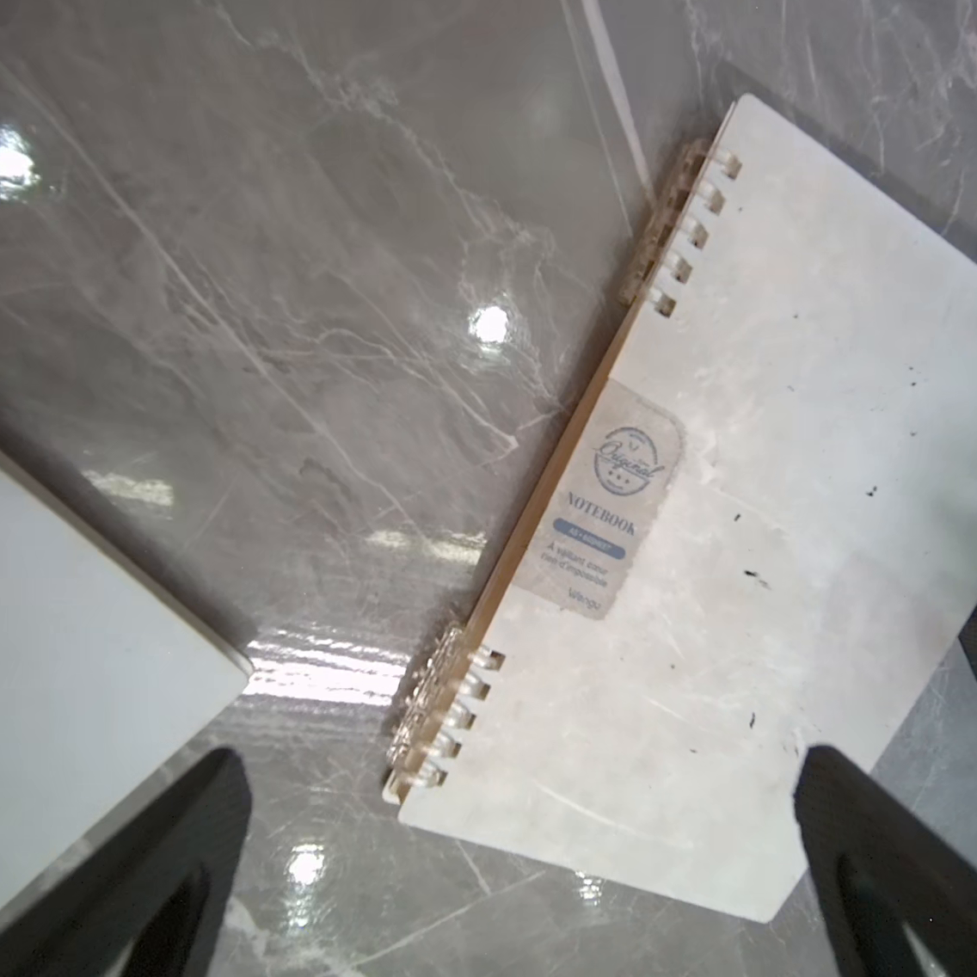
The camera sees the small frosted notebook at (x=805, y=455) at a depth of 17.9 cm.
